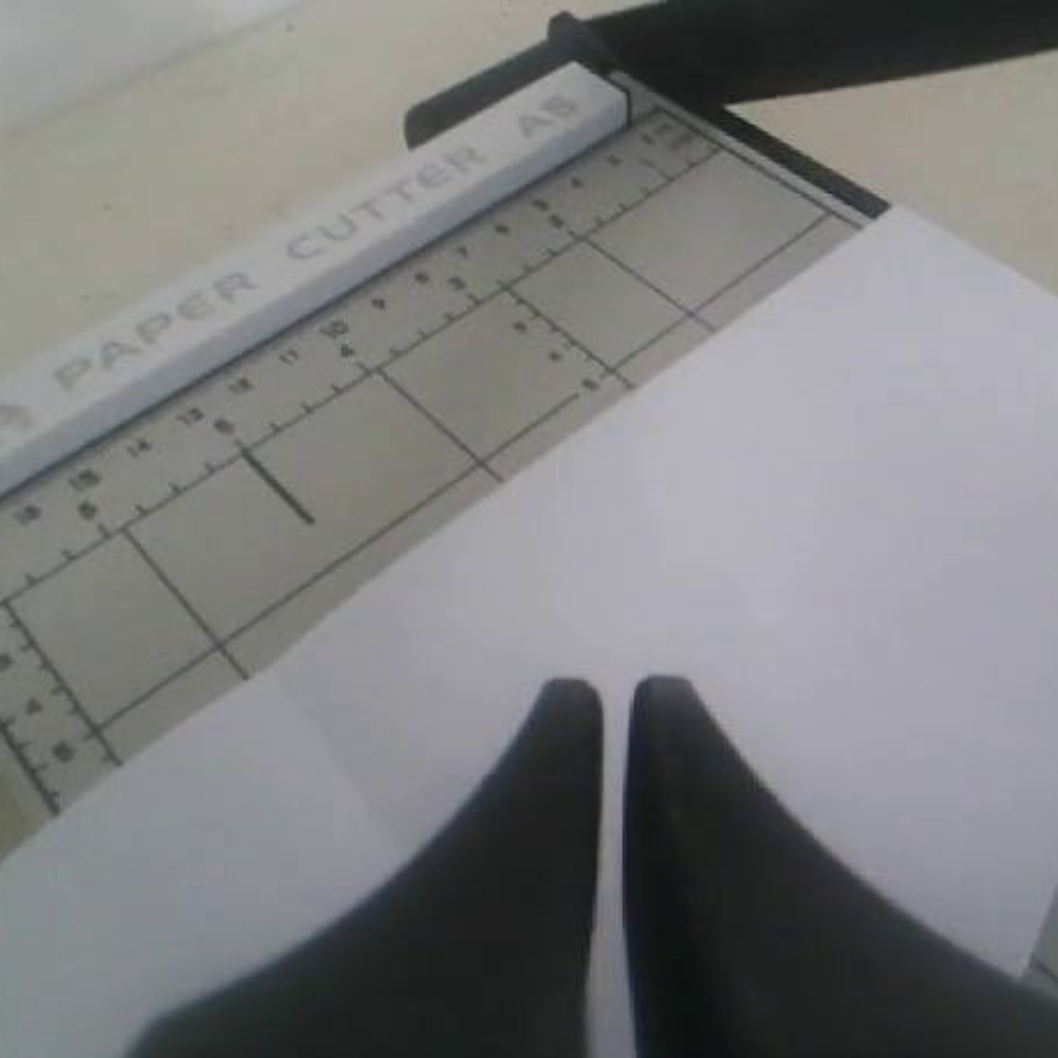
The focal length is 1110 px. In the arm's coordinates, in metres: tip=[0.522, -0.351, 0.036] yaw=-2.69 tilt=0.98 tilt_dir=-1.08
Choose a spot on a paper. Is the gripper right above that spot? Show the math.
Paper: pixel (960, 552)
Going straight down, the gripper lands at: (617, 859)
Error right in the picture: about 0.053 m
Error up in the picture: about 0.048 m
Picture right, in the arm's axes = (cos(yaw), sin(yaw)) = (cos(-2.69), sin(-2.69)) = (-0.900, -0.436)
Picture up, in the arm's axes = (-sin(yaw), cos(yaw)) = (0.436, -0.900)
Move = error right * picture right + error up * picture up = 0.053 * (-0.900, -0.436) + 0.048 * (0.436, -0.900) = (-0.027, -0.066) m
Goal = tip + move = (0.522, -0.351) + (-0.027, -0.066) = (0.495, -0.417) m
Length of the move = sqrt((-0.027)^2 + (-0.066)^2) = 0.071 m
Lined up (within 0.02 m)? 0.071 >= 0.02, so no
